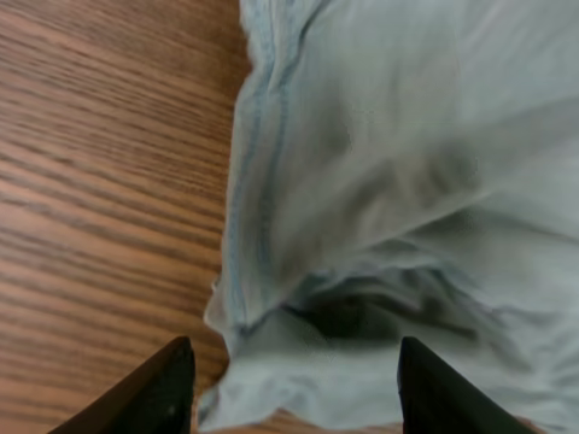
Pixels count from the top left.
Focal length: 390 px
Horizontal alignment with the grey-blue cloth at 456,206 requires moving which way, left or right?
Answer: Right.
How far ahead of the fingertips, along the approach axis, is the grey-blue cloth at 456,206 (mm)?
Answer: Roughly 52 mm.
